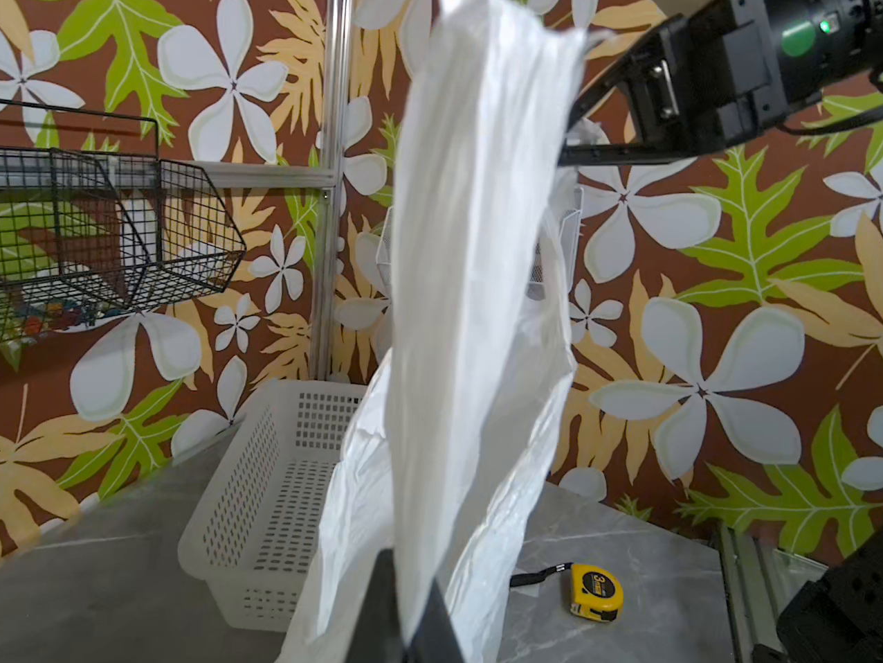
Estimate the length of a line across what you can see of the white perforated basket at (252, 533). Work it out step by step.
Real size ≈ 32.0 cm
Edges: (222, 615), (304, 381)
Apparent size = √((304 − 222)² + (615 − 381)²) = 248 px
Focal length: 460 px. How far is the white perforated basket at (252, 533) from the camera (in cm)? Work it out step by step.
Distance = focal length × real size / apparent size = 460 × 32.0 / 248 = 59.4 cm
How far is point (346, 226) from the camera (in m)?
0.899
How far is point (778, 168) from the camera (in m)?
0.556
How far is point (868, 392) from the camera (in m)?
0.563
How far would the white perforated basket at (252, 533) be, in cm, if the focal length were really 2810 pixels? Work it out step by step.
Distance = focal length × real size / apparent size = 2810 × 32.0 / 248 = 362.6 cm
